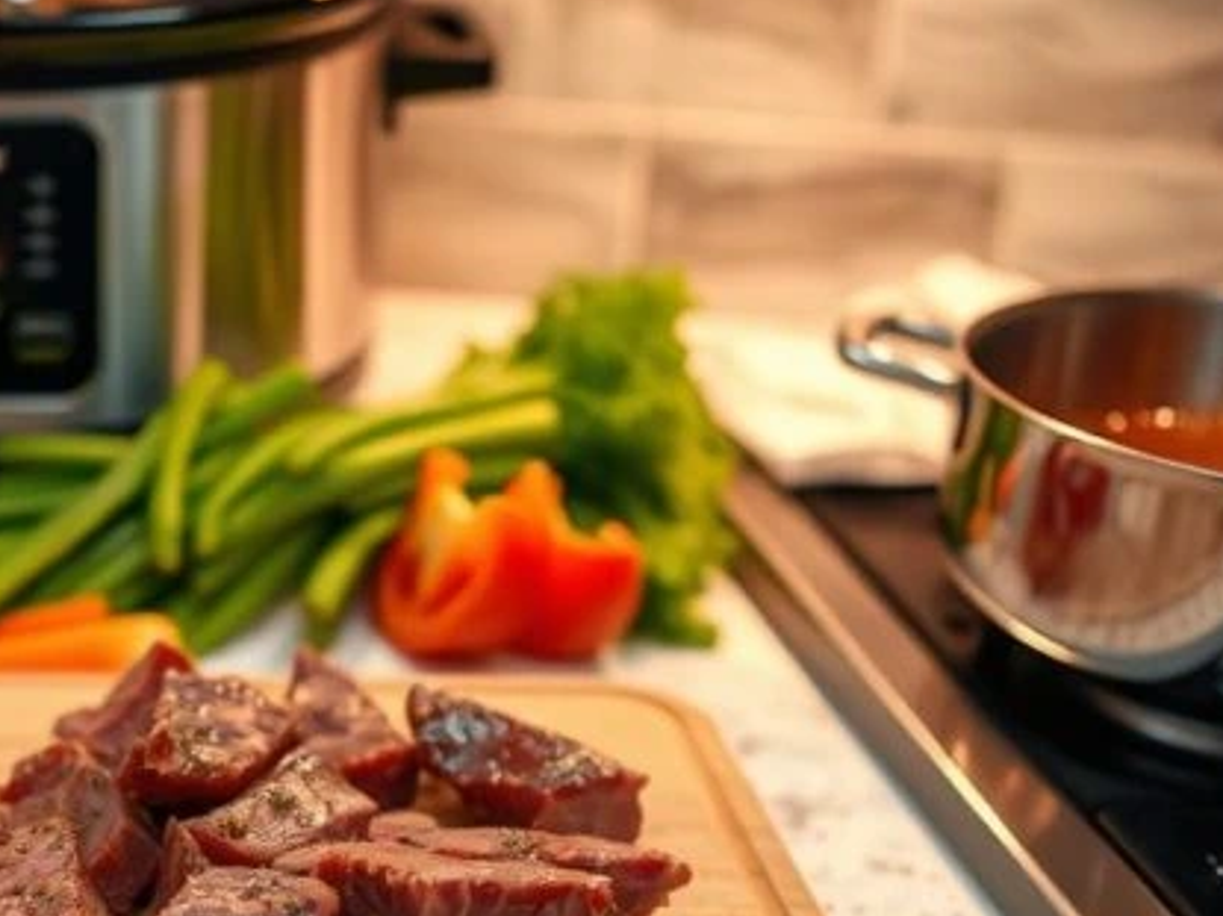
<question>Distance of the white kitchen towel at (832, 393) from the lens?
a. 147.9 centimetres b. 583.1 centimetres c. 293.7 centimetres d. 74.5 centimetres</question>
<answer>a</answer>
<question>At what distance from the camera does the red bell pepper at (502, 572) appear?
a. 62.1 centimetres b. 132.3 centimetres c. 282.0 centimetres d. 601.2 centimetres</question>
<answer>b</answer>
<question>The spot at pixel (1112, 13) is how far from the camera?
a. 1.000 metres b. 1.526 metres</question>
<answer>b</answer>
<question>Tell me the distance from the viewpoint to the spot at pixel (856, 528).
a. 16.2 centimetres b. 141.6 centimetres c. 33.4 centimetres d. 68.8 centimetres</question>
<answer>b</answer>
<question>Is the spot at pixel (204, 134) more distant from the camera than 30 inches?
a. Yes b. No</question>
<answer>a</answer>
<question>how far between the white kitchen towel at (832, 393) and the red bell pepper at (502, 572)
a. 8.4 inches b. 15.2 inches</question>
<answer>a</answer>
